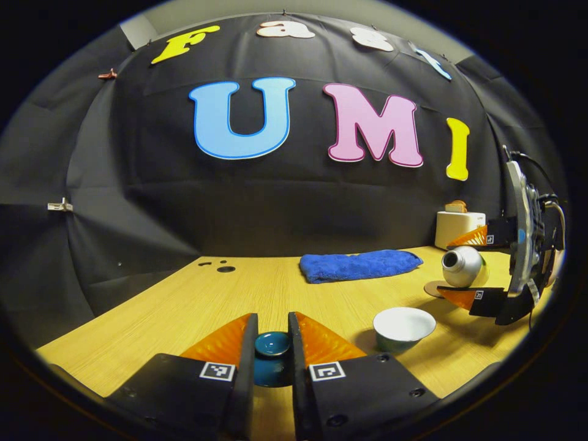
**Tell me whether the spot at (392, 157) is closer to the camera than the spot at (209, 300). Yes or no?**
No

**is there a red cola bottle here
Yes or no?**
No

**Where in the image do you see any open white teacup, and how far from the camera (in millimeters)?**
(403, 324), 194 millimeters

